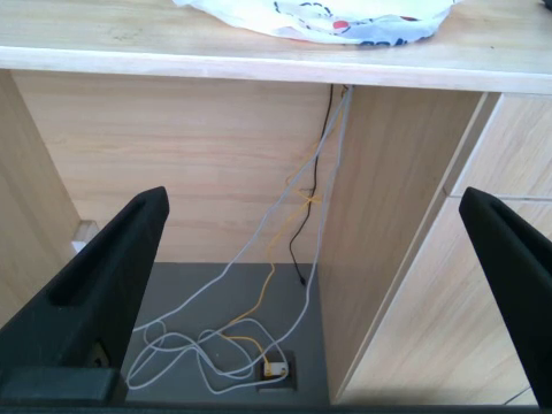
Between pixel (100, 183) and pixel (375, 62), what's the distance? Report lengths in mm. Roughly 927 mm
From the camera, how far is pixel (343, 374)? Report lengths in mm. Roughly 894 mm
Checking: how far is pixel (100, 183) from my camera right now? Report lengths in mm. Roughly 1066 mm
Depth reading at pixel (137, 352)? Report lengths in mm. Roughly 1128 mm
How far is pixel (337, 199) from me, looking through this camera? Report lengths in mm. Roughly 970 mm
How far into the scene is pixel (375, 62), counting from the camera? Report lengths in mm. Roughly 343 mm
